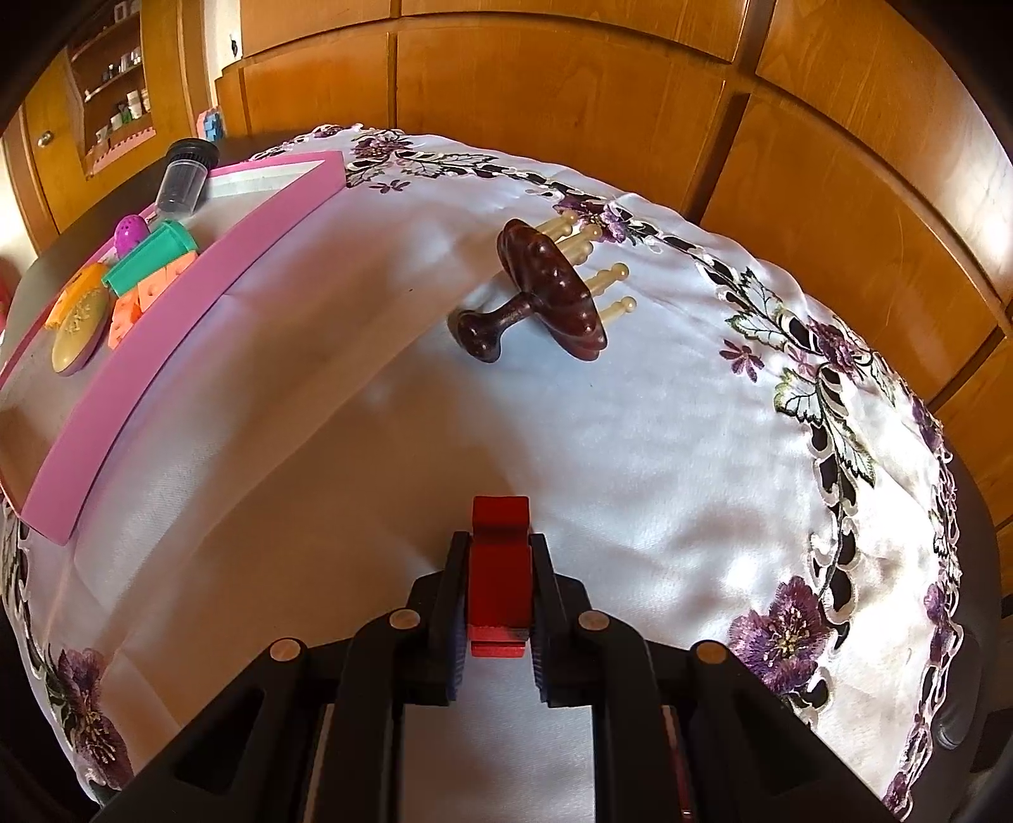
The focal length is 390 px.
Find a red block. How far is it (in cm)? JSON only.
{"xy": [501, 584], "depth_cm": 9.5}
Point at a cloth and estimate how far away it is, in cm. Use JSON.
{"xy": [740, 478], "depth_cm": 14.6}
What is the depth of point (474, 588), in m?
0.09
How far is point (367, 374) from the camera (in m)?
0.15
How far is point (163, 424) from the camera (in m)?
0.12
